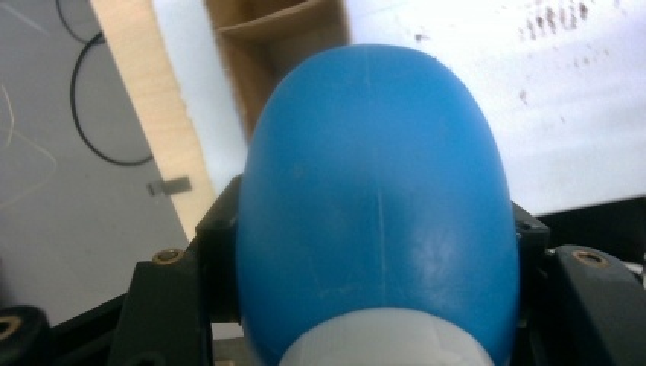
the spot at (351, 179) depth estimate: 0.067 m
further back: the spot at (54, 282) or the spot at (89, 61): The spot at (54, 282)
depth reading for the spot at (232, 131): 0.441 m
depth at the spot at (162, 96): 0.446 m
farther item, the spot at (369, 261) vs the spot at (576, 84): The spot at (576, 84)
